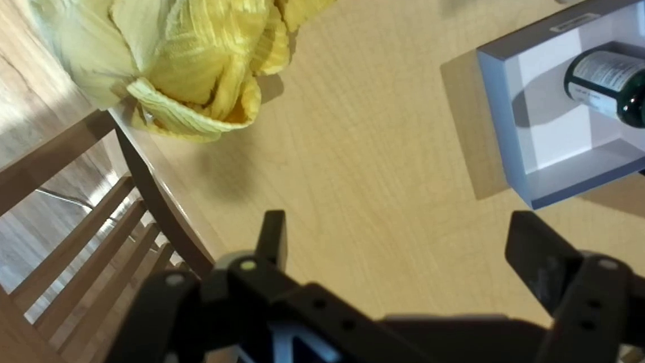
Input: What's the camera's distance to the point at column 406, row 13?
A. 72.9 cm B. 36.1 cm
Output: B.
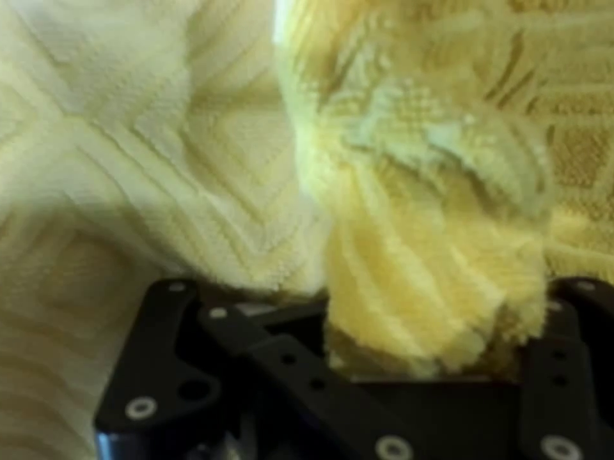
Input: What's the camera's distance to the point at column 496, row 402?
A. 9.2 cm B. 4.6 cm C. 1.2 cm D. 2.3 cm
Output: A.
